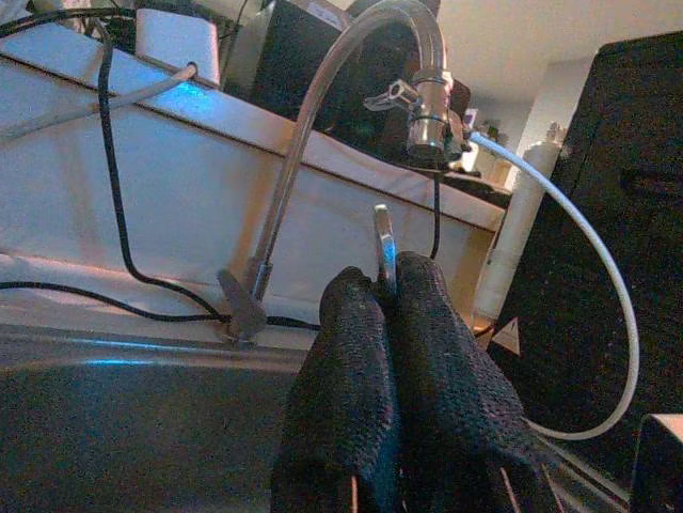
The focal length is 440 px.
Operator: The surface at (69, 483): less than 24 cm from camera?
Robot: No.
Operator: Is the distance from the camera to the surface at (574, 212) smaller than the distance from the camera to the surface at (524, 352)?
Robot: Yes.
Operator: What's the distance from my viewpoint to the surface at (147, 331), in cm?
Robot: 40 cm.
